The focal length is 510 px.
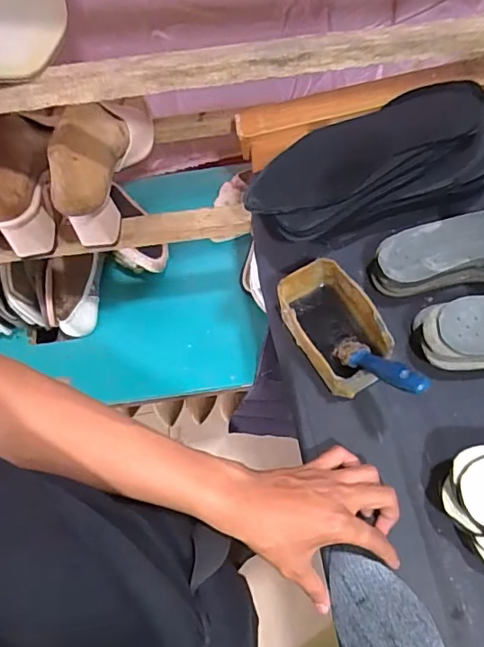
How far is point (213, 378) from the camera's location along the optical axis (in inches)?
32.98

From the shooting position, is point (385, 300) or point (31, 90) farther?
point (385, 300)

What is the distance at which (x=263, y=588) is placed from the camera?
3.858 ft

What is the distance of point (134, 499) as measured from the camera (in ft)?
1.403

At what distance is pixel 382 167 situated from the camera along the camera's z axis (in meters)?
0.509

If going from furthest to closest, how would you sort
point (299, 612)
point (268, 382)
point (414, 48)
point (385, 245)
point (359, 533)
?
point (299, 612) > point (268, 382) > point (385, 245) > point (414, 48) > point (359, 533)

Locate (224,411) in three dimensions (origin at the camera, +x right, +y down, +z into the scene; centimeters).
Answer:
(-3.5, 19.9, 114.1)

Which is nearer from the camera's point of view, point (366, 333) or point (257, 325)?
point (366, 333)

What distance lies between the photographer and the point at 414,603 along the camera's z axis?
1.405ft

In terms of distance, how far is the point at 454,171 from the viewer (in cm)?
53.2

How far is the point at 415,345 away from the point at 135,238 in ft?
1.255

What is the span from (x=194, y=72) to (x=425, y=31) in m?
0.205

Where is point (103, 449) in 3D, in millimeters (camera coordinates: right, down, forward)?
(-106, 100, 410)

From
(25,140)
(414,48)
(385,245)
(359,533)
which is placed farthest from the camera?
(25,140)

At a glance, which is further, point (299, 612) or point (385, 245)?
point (299, 612)

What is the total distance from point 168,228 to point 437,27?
37.3 centimetres

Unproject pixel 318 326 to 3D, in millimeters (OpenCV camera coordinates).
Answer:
(116, 7, 762)

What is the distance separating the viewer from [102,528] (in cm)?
32.4

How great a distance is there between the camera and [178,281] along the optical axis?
3.010 feet

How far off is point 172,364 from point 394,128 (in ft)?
1.657

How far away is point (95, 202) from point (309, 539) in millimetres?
438

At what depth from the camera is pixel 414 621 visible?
423mm

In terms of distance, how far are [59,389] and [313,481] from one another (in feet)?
0.724
